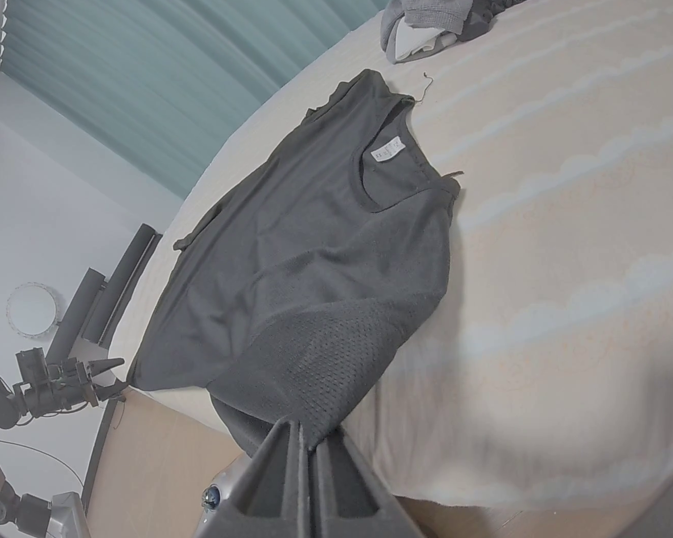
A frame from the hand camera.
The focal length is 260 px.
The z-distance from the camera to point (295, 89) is 86.2 centimetres.
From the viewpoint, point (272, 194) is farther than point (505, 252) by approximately 24.4 centimetres.
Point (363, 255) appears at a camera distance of 18.5 centimetres.
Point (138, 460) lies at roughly 110.7 centimetres from the camera.
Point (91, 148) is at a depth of 171.4 centimetres.
